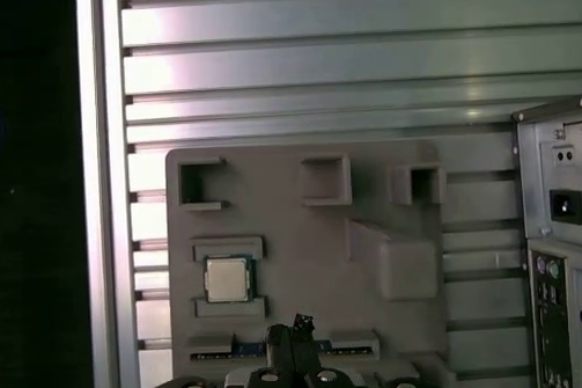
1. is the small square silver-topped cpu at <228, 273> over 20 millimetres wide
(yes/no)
yes
